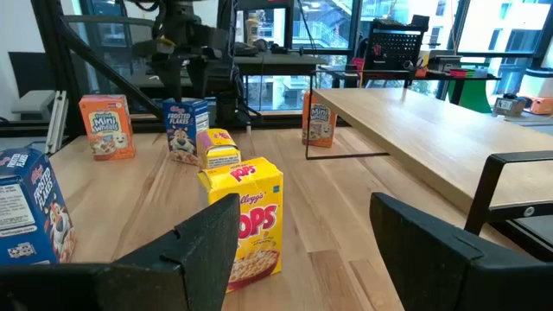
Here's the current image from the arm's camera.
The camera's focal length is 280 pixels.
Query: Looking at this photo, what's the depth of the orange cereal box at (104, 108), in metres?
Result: 0.521 m
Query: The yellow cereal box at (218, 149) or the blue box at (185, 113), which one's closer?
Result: the yellow cereal box
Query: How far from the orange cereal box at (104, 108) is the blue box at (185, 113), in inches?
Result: 6.1 in
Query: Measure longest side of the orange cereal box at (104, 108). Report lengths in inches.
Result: 5.0 in
